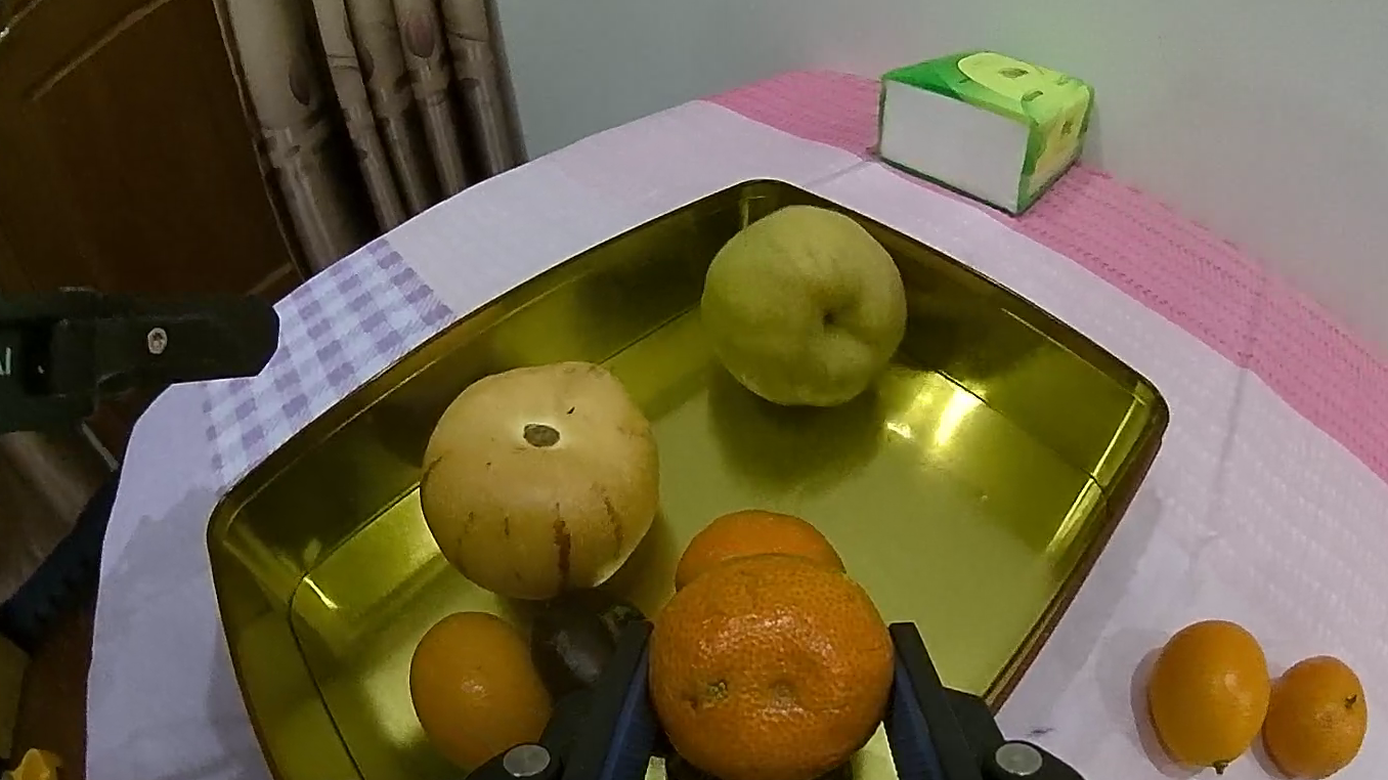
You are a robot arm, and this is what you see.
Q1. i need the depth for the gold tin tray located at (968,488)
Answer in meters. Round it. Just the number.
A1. 0.20

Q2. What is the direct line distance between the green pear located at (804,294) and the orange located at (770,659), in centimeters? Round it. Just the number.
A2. 12

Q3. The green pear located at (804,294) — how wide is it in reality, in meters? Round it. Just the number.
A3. 0.06

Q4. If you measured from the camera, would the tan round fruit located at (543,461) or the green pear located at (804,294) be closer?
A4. tan round fruit

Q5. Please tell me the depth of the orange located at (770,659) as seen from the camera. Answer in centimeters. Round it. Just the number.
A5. 9

